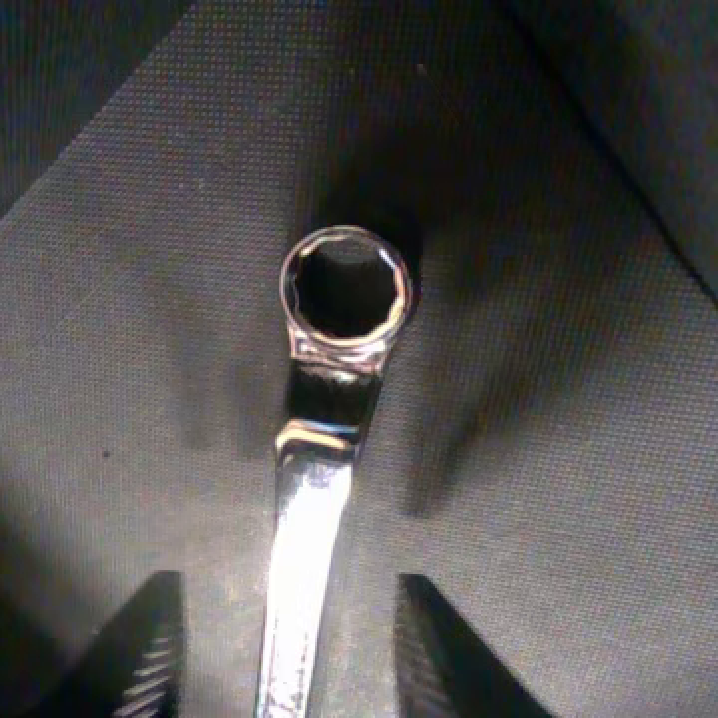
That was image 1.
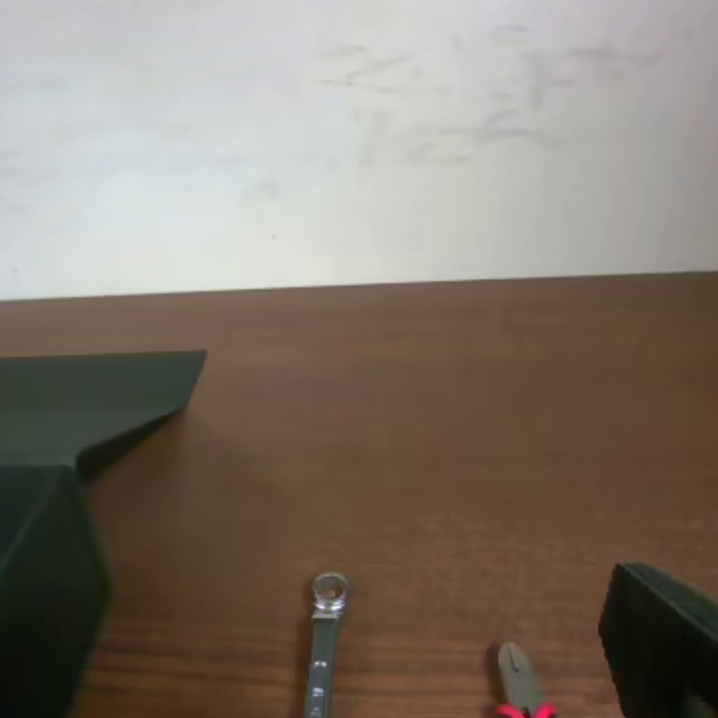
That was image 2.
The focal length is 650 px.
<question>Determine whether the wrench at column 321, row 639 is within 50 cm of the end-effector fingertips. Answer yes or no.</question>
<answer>yes</answer>
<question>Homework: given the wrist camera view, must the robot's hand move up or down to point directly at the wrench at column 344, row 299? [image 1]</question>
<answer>up</answer>
